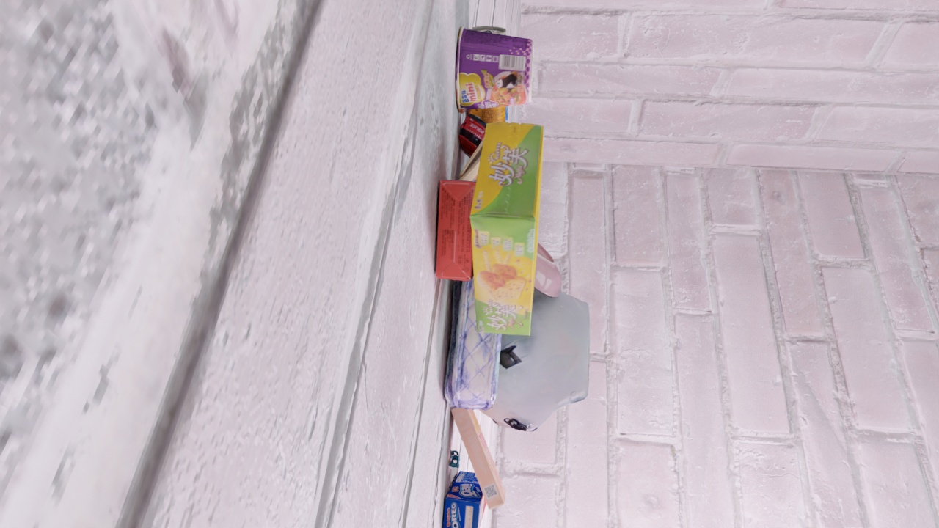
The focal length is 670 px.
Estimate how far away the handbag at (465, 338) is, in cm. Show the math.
Opposite edges: (471, 278), (459, 408)
Real size ≈ 18.3 cm
Size in pixels = √((471 − 459)² + (408 − 278)²) = 131 px
Depth = focal length × real size ÷ size in pixels = 670 × 18.3 ÷ 131 = 93.6 cm
